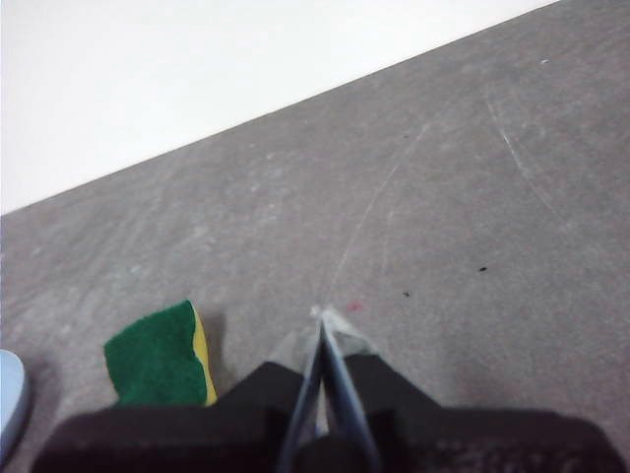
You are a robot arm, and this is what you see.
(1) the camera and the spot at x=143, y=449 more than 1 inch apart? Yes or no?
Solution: yes
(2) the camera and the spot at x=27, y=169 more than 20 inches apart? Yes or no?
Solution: yes
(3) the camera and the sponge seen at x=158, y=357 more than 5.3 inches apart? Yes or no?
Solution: yes
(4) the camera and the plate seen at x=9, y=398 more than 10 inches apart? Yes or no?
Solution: yes
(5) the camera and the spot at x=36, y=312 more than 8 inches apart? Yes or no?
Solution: yes
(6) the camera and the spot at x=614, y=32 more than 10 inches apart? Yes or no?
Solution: yes
